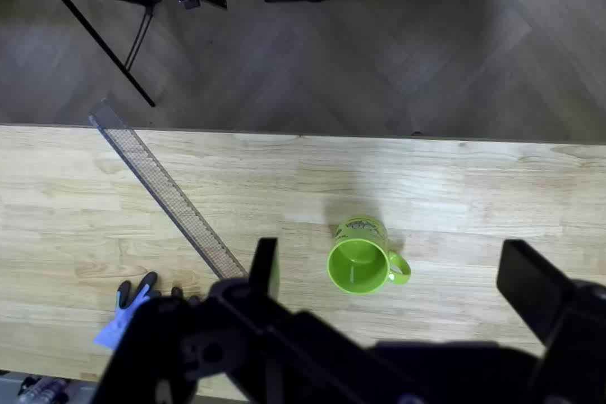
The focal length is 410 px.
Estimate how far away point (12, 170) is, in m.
0.708
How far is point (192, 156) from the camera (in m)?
0.648
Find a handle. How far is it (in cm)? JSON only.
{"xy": [398, 278], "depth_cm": 57.2}
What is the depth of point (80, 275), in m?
0.755
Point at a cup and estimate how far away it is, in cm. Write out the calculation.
Position in the image: (363, 261)
Edge pixels: (340, 225), (379, 287)
Span in the image = sqrt((379 - 340)^2 + (287 - 225)^2) = 73 px
True span ≈ 10.5 cm
Depth = focal length * true span / span in the image = 410 * 10.5 / 73 = 59.0 cm
